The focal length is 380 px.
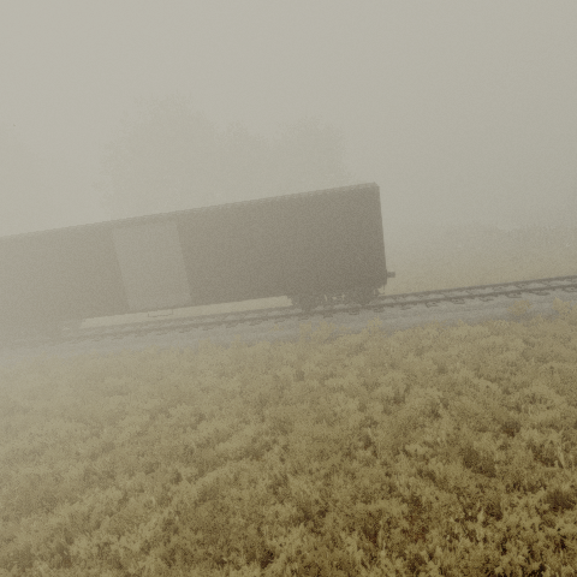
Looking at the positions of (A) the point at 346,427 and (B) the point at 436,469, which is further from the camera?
(A) the point at 346,427

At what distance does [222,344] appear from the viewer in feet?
48.7

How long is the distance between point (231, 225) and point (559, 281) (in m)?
14.0

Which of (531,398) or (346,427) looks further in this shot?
(531,398)

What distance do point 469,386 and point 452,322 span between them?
15.9ft

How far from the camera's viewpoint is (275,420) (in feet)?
27.3

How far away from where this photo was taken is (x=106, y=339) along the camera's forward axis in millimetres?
17370

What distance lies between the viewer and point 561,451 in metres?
6.12

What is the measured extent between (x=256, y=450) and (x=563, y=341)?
918 cm

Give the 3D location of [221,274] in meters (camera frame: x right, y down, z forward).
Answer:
(-2.64, -0.52, 15.61)

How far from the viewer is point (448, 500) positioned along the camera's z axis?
4956 mm

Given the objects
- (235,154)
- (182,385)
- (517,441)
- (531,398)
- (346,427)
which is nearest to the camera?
(517,441)

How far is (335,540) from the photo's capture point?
498cm

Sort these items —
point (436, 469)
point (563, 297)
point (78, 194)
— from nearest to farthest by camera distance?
point (436, 469) < point (563, 297) < point (78, 194)

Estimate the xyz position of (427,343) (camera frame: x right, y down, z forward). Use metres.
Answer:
(4.42, 1.75, 11.93)

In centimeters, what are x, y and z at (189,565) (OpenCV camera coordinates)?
(-133, 375, 508)

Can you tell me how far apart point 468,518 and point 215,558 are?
3.64m

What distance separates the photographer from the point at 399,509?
16.8ft

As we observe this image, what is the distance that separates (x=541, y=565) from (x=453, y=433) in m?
2.44

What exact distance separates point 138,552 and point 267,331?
33.6 ft

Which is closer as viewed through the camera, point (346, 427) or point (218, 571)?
point (218, 571)

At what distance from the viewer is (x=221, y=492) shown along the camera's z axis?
250 inches
